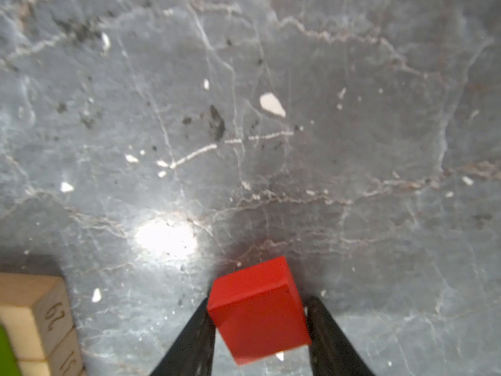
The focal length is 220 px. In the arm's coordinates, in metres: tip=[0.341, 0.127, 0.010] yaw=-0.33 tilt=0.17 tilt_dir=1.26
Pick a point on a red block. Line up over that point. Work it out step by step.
Red block: at (255, 303)
Where the gripper would land: (259, 307)
Offset right in the picture ≈ -0.001 m
Offset up in the picture ≈ 0.013 m
Picture right, in the arm's axes = (cos(yaw), sin(yaw)) = (cos(-0.33), sin(-0.33)) = (0.946, -0.324)
Picture up, in the arm's axes = (-sin(yaw), cos(yaw)) = (0.324, 0.946)
Move = offset right · picture right + offset up · picture up = -0.001 · (0.946, -0.324) + 0.013 · (0.324, 0.946) = (0.003, 0.013) m
Target = tip + move = (0.341, 0.127) + (0.003, 0.013) = (0.344, 0.140) m
Length of the move = √(0.003² + 0.013²) = 0.013 m
Lined up before the move (within 0.02 m)? 0.013 < 0.02, so yes
